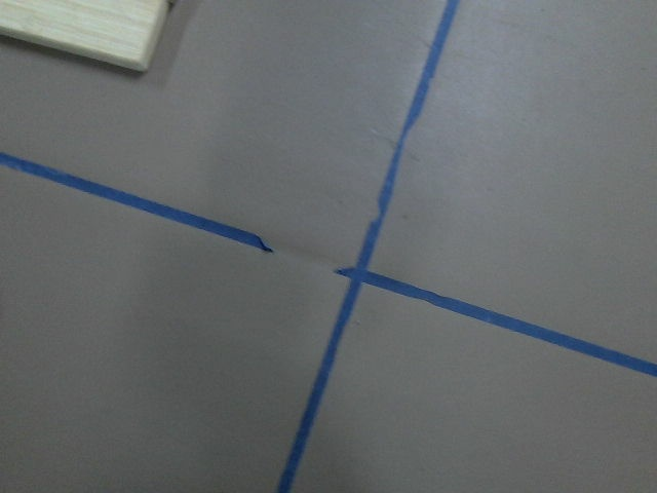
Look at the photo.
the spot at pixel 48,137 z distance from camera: 39.2 cm.
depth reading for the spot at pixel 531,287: 38.7 cm.
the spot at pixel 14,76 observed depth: 39.6 cm.
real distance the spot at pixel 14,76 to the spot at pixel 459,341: 42.9 cm.
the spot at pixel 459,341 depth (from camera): 38.2 cm.
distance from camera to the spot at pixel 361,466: 37.3 cm.
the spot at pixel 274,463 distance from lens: 37.2 cm.
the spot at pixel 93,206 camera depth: 38.8 cm.
